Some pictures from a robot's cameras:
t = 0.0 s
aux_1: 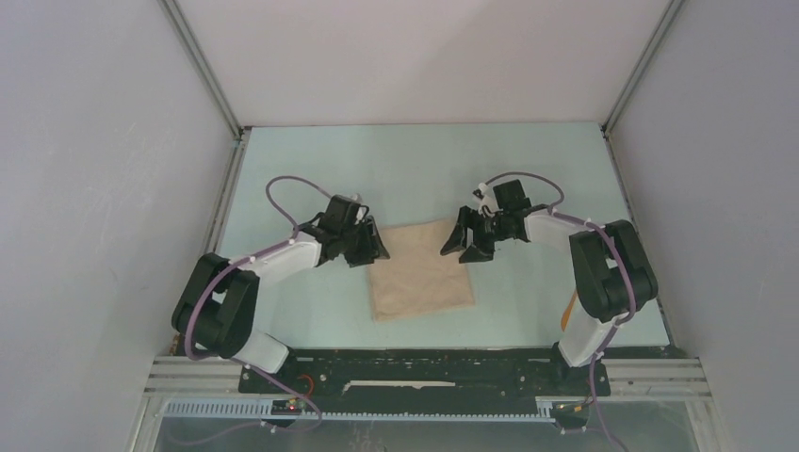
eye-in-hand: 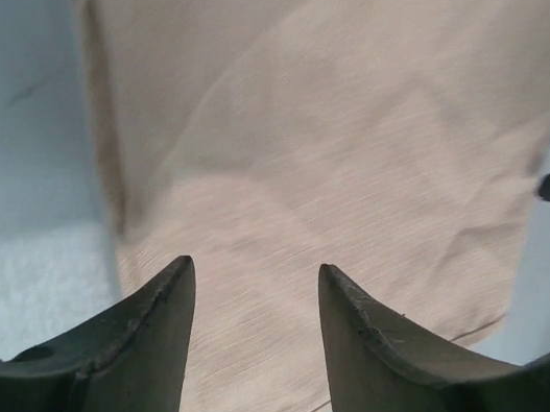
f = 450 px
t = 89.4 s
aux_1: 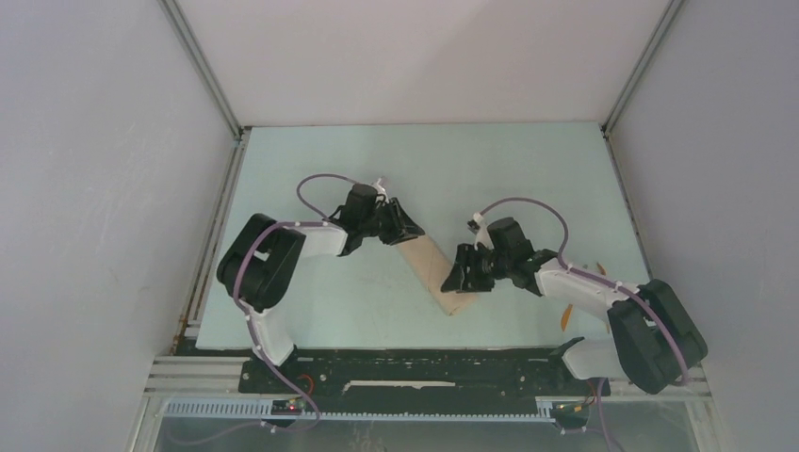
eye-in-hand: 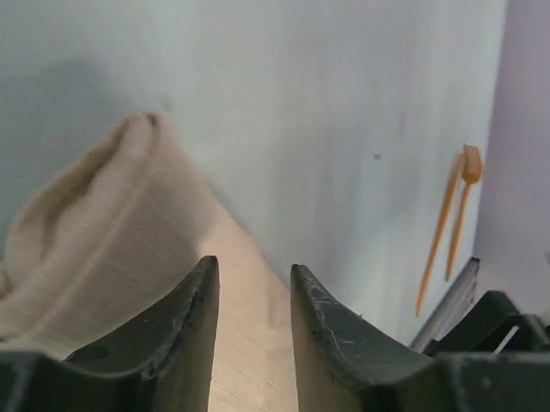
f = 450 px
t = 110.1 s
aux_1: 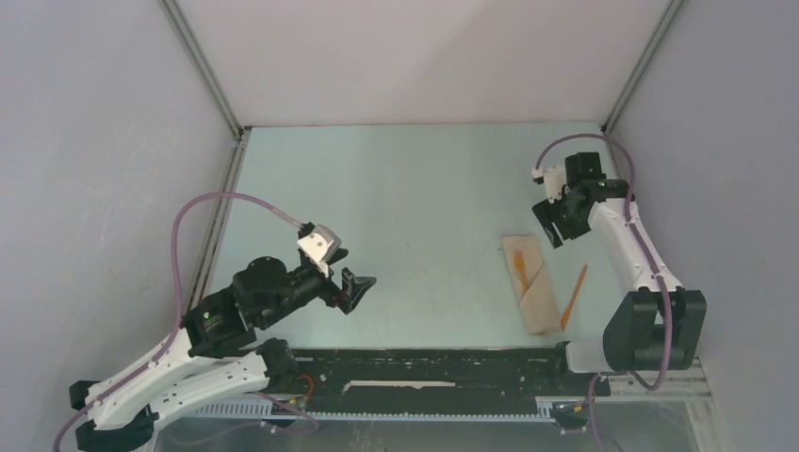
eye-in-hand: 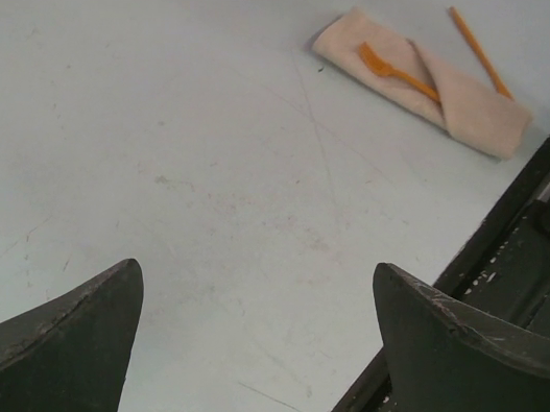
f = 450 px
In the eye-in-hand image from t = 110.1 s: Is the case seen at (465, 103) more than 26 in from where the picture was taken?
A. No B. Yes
A. No
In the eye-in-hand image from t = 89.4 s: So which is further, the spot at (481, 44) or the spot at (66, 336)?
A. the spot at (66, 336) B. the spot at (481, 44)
B. the spot at (481, 44)
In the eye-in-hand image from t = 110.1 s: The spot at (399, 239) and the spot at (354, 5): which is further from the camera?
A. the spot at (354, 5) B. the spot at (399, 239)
A. the spot at (354, 5)
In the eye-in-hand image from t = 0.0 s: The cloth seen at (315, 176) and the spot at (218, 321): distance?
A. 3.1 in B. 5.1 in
A. 3.1 in
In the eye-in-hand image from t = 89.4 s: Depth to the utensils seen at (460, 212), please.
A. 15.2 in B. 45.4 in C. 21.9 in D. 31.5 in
C. 21.9 in
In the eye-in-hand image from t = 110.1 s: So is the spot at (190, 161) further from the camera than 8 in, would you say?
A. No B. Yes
B. Yes
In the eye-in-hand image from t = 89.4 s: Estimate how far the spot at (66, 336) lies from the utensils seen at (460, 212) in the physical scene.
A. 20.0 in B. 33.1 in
A. 20.0 in
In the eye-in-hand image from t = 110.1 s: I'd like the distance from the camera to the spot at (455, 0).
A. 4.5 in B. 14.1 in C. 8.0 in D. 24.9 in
D. 24.9 in
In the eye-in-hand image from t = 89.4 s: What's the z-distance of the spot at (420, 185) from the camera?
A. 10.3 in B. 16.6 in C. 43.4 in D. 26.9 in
B. 16.6 in
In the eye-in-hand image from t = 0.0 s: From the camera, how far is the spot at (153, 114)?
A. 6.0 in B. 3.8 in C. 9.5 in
A. 6.0 in
